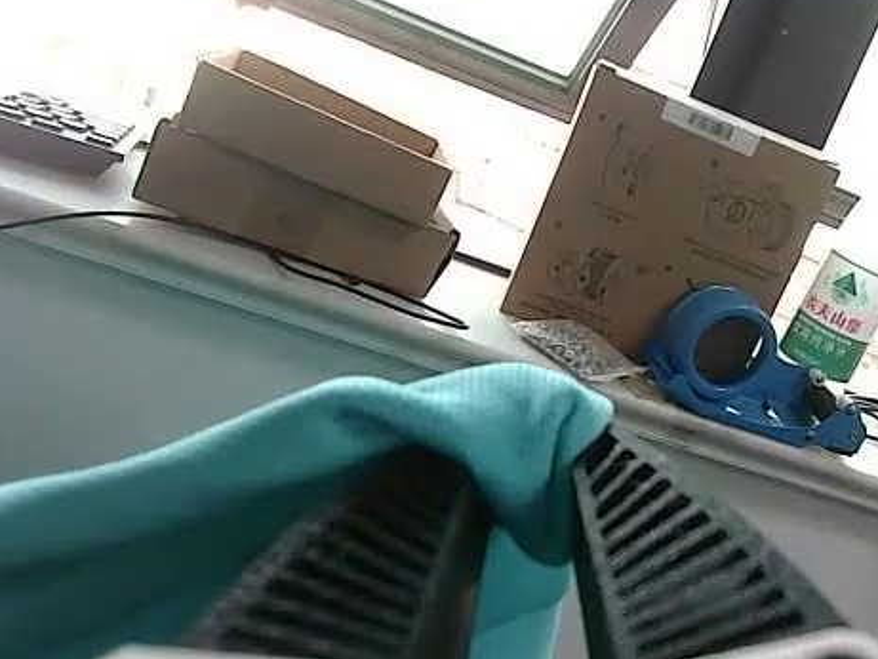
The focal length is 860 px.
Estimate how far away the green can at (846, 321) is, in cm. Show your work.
Actual size ≈ 6.5 cm
Edge pixels: (804, 299), (873, 336)
Size in pixels = √((873 − 804)² + (336 − 299)²) = 78 px
Distance = focal length × actual size / size in pixels = 860 × 6.5 / 78 = 71.7 cm
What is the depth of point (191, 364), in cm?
55.1
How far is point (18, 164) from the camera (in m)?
0.55
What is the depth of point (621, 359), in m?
0.63
